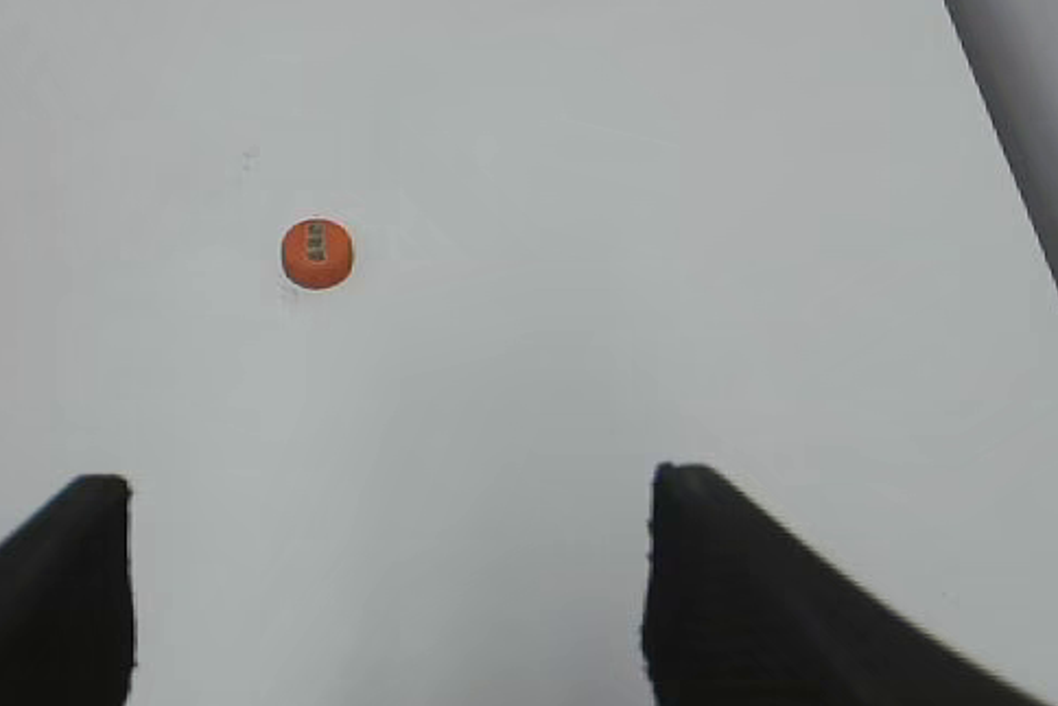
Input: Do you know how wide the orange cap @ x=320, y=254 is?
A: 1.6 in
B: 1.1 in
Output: B
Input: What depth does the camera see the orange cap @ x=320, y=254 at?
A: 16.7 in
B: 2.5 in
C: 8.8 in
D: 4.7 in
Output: A
